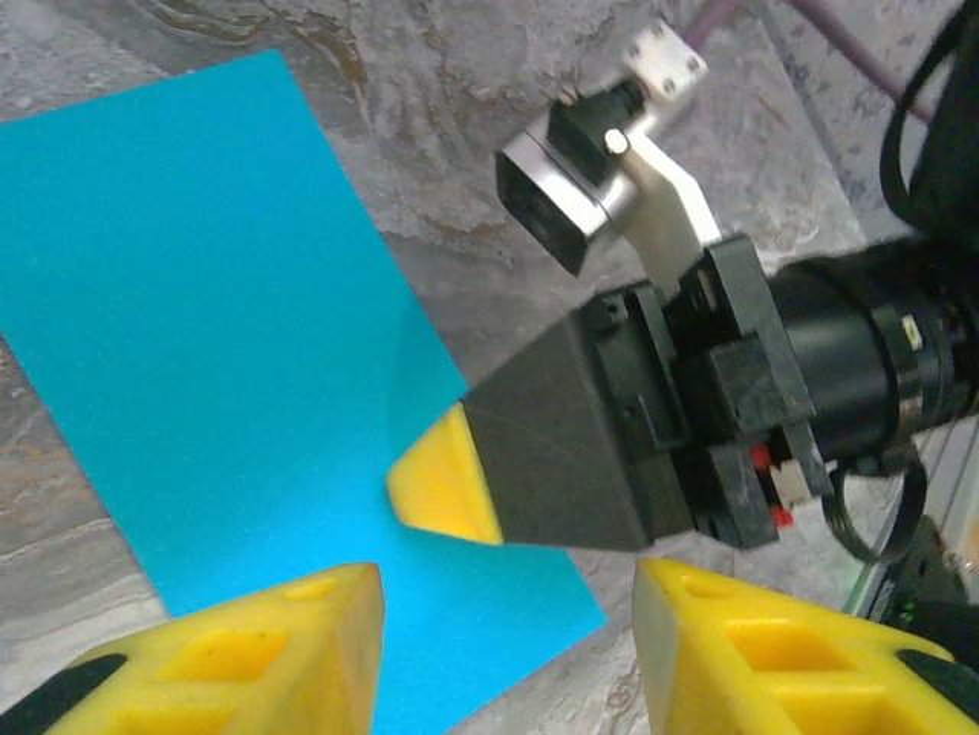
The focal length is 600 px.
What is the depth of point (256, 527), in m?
0.17
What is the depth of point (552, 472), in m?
0.14
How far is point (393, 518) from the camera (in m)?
0.18
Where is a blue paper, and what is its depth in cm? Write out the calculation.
Location: (219, 329)
Opposite edges: (103, 497), (422, 313)
Size in pixels = sqrt((422 - 103)^2 + (497 - 313)^2) = 368 px
Real size: about 10.3 cm
Distance from the camera = focal length * real size / size in pixels = 600 * 10.3 / 368 = 16.8 cm
